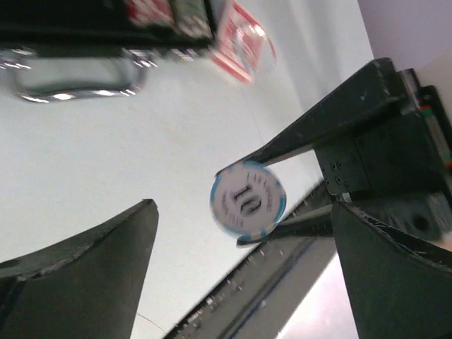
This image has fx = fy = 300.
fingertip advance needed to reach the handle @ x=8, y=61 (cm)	12
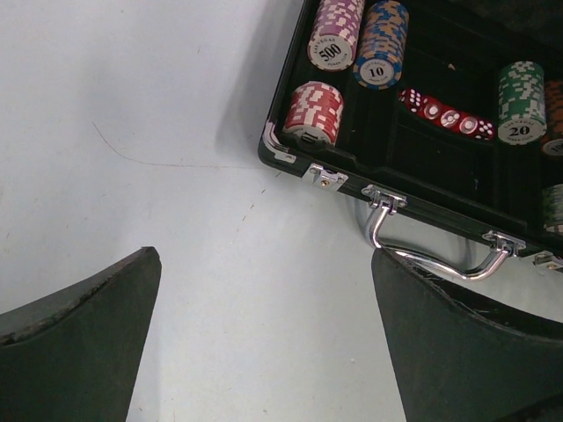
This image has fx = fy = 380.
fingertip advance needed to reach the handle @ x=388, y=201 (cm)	10
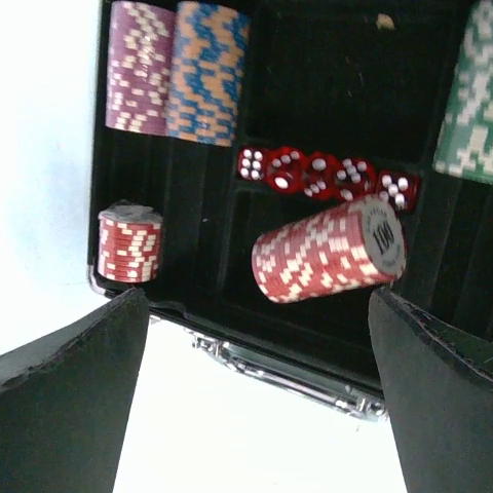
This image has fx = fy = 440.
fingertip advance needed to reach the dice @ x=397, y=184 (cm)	8
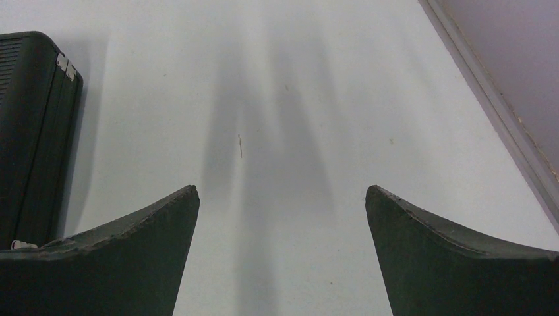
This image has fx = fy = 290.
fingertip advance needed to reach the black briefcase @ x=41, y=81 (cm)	11
